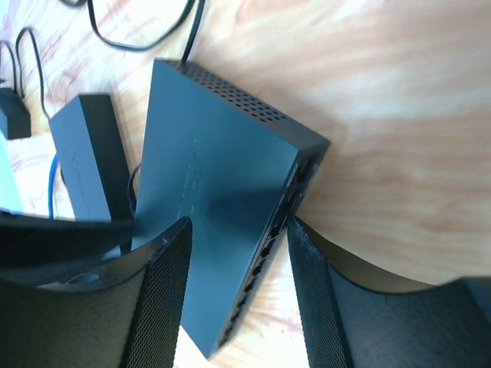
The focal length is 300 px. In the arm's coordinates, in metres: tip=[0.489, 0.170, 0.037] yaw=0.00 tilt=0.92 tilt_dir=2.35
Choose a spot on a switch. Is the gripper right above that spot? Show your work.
Switch: at (215, 184)
Going straight down, the gripper lands at: (239, 223)
Gap right in the image ≈ -0.007 m
Gap up in the image ≈ 0.020 m
Image right, in the arm's axes = (cos(yaw), sin(yaw)) = (cos(0.00), sin(0.00)) = (1.000, 0.000)
Image up, in the arm's axes = (-sin(yaw), cos(yaw)) = (0.000, 1.000)
Move = gap right · image right + gap up · image up = -0.007 · (1.000, 0.000) + 0.020 · (0.000, 1.000) = (-0.007, 0.020) m
Target = tip + move = (0.489, 0.170) + (-0.007, 0.020) = (0.482, 0.190) m
Length of the move = √((-0.007)² + 0.020²) = 0.021 m
Lined up (within 0.02 m)? 0.021 ≥ 0.02, so no
